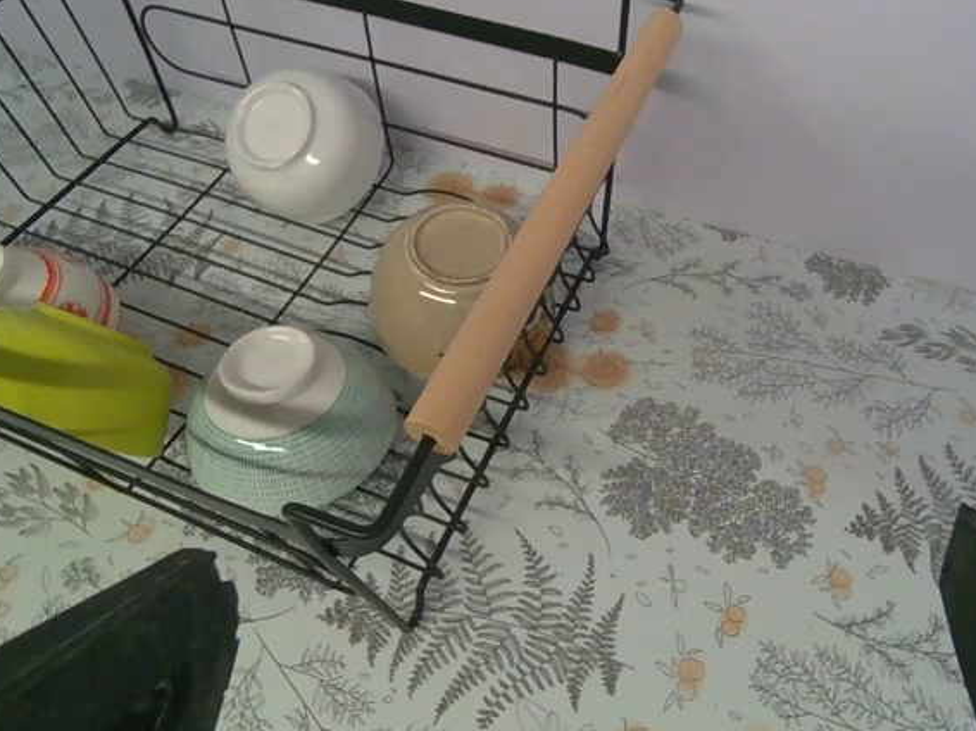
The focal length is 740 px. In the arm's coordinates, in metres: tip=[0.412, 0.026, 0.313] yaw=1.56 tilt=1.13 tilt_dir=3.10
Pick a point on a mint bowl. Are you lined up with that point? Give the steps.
Mint bowl: at (290, 418)
Spot straight below the gripper: below the picture
Offset right in the picture ≈ -0.140 m
Offset up in the picture ≈ 0.162 m
Picture right, in the arm's axes = (cos(yaw), sin(yaw)) = (cos(1.56), sin(1.56)) = (0.011, 1.000)
Picture up, in the arm's axes = (-sin(yaw), cos(yaw)) = (-1.000, 0.011)
Move = offset right · picture right + offset up · picture up = -0.140 · (0.011, 1.000) + 0.162 · (-1.000, 0.011) = (-0.164, -0.138) m
New position = tip + move = (0.412, 0.026) + (-0.164, -0.138) = (0.248, -0.112) m
Distance to move = √((-0.164)² + (-0.138)²) = 0.214 m
Lined up (within 0.02 m)? 0.214 ≥ 0.02, so no
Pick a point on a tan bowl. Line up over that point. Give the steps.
Tan bowl: at (444, 288)
Spot straight below the gripper: below the picture
Offset right in the picture ≈ -0.070 m
Offset up in the picture ≈ 0.235 m
Picture right, in the arm's axes = (cos(yaw), sin(yaw)) = (cos(1.56), sin(1.56)) = (0.011, 1.000)
Picture up, in the arm's axes = (-sin(yaw), cos(yaw)) = (-1.000, 0.011)
Move = offset right · picture right + offset up · picture up = -0.070 · (0.011, 1.000) + 0.235 · (-1.000, 0.011) = (-0.236, -0.067) m
New position = tip + move = (0.412, 0.026) + (-0.236, -0.067) = (0.176, -0.041) m
Distance to move = √((-0.236)² + (-0.067)²) = 0.245 m
Lined up already (within 0.02 m)? 0.245 ≥ 0.02, so no
